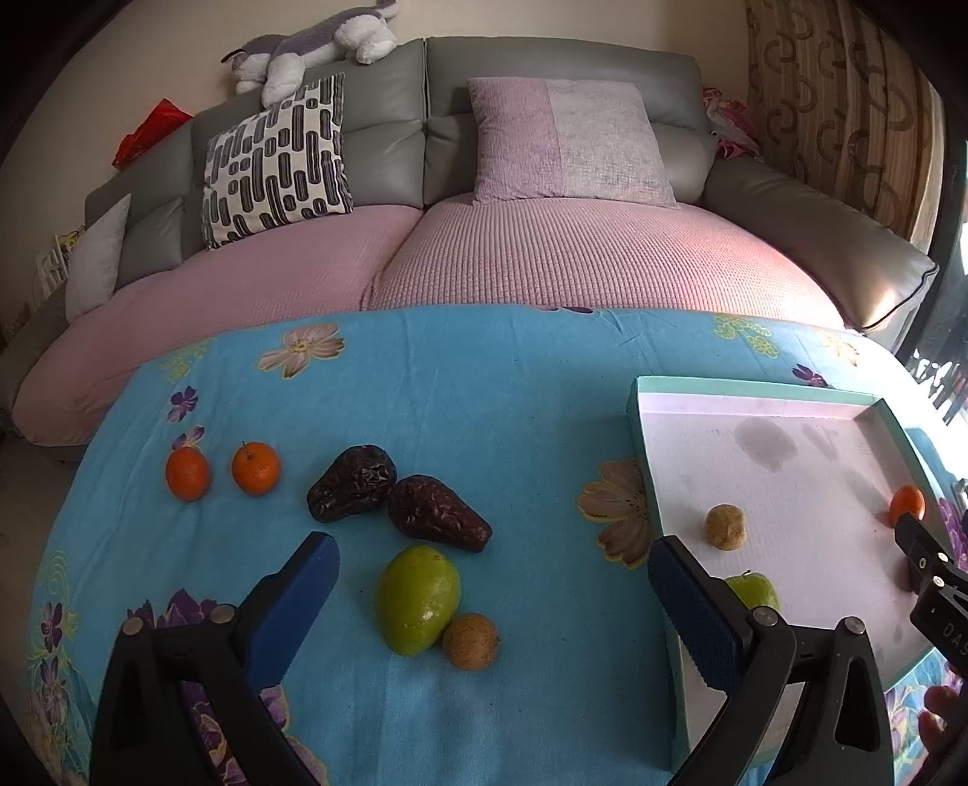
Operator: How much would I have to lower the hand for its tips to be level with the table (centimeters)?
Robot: 5.8 cm.
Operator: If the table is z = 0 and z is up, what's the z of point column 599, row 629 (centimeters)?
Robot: 0.0 cm.
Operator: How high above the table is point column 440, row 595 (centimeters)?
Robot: 2.3 cm.
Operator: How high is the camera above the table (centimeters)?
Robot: 18.0 cm.
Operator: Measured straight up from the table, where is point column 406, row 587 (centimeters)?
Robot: 2.8 cm.
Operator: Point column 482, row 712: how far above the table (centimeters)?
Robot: 0.0 cm.
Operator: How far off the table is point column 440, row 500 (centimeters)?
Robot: 2.2 cm.
